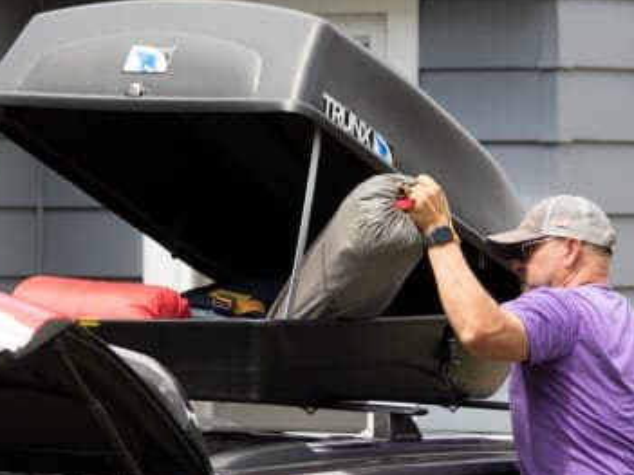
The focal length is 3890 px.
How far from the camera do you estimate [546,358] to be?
8.08 m

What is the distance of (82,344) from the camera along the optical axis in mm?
6353

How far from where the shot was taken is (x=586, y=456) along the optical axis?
8.15 m

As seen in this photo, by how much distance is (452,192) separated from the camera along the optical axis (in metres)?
9.34

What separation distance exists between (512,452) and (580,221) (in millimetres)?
544

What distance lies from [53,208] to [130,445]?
878 cm

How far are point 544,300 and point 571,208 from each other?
543mm

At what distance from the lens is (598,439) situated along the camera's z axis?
8.18m

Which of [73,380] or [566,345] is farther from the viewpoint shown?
[566,345]

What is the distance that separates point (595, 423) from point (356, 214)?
2.19 ft

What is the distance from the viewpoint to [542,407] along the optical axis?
8.23 m

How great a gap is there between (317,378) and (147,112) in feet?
4.09

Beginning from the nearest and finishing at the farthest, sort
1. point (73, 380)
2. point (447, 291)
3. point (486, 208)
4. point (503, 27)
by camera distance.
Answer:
1. point (73, 380)
2. point (447, 291)
3. point (486, 208)
4. point (503, 27)

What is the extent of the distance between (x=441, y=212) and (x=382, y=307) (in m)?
0.39

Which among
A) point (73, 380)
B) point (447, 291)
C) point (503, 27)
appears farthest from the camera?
point (503, 27)

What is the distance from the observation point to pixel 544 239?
28.5 ft

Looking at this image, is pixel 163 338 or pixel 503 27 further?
pixel 503 27

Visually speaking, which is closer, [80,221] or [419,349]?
[419,349]

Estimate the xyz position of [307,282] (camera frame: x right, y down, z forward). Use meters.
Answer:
(-0.02, 0.10, 8.49)

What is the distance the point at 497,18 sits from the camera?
14954 millimetres

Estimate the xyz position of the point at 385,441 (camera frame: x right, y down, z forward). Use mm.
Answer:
(147, 436, 8302)

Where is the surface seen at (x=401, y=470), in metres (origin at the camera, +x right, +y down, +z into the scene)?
(0.17, 0.45, 7.59)

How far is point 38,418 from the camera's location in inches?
294
